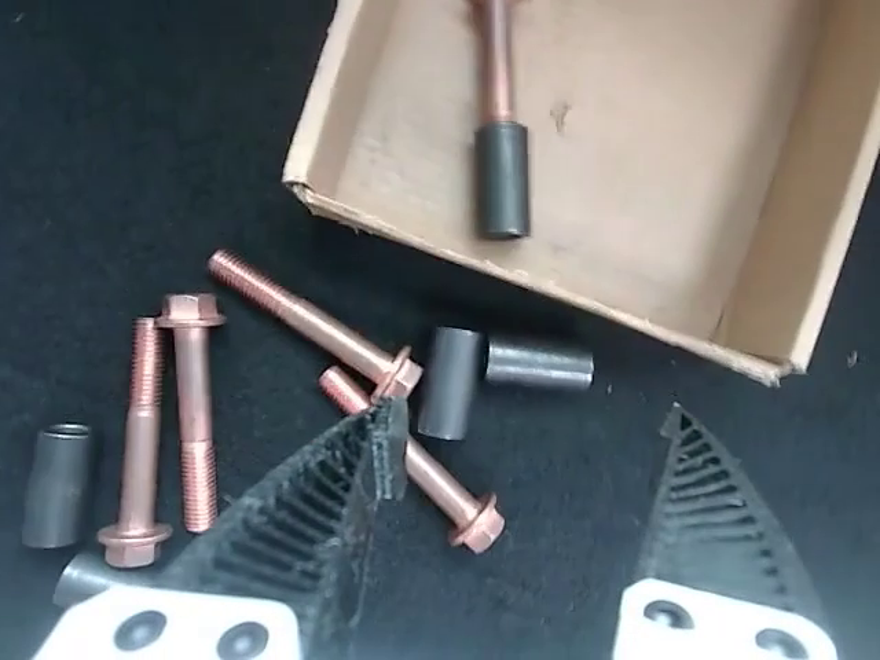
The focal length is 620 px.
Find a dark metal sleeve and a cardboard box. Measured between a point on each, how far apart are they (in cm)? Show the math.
Dark metal sleeve: pixel (457, 360), depth ≈ 19.2 cm
Cardboard box: pixel (704, 129), depth ≈ 21.0 cm
Gap across the image ≈ 11.4 cm
Depth gap = 21.0 - 19.2 = 1.8 cm
Straight-line distance = sqrt(gap across the image^2 + depth gap^2) = sqrt(11.4^2 + 1.8^2) = 11.5 cm
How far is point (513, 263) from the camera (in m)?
0.207
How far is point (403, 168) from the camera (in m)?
0.203
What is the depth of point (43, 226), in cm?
19.7
